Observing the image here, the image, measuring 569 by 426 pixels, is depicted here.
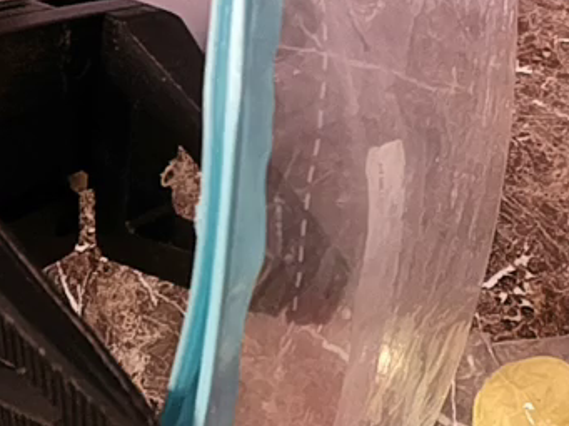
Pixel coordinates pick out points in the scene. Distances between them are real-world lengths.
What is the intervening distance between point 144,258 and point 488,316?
0.909 ft

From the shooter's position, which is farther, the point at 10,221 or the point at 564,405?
the point at 564,405

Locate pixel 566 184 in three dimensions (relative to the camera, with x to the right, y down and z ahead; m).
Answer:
(0.206, -0.022, 0.385)

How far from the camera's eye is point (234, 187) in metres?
0.062

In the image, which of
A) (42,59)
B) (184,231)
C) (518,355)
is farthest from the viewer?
(518,355)

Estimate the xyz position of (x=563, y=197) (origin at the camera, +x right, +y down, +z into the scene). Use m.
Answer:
(0.201, -0.013, 0.379)

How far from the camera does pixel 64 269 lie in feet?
1.681

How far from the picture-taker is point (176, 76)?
0.374ft

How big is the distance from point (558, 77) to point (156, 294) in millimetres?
383

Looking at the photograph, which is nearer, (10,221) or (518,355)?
(10,221)

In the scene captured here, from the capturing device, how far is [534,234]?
0.373 m

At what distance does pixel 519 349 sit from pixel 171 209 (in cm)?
24.6

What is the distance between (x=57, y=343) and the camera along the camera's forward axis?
6.8 centimetres

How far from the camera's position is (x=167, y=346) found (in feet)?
1.383

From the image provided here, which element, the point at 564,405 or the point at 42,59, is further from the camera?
the point at 564,405

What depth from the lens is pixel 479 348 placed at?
34.1 cm

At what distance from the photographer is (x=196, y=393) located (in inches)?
2.82

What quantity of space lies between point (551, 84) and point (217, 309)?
0.455 m

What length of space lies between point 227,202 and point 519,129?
417mm

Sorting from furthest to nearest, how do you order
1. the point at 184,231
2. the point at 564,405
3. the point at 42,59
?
the point at 564,405
the point at 184,231
the point at 42,59

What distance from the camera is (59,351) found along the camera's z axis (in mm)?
68

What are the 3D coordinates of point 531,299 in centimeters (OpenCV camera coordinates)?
(16.2, 5.3, 34.8)
